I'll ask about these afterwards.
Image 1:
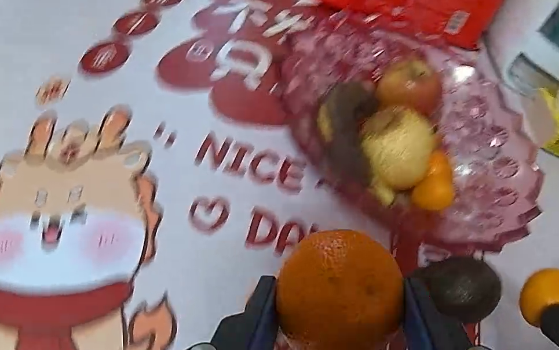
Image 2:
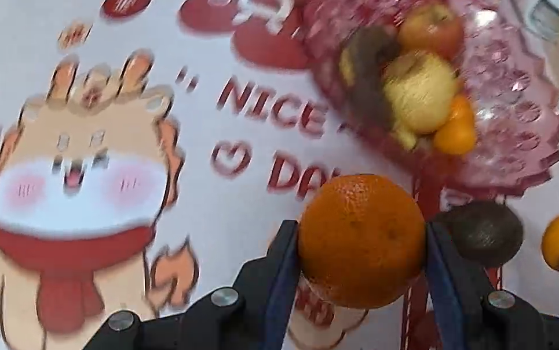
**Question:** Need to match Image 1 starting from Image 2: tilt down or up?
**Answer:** up

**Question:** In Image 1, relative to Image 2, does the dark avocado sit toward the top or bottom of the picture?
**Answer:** bottom

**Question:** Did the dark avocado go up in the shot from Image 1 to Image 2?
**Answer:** yes

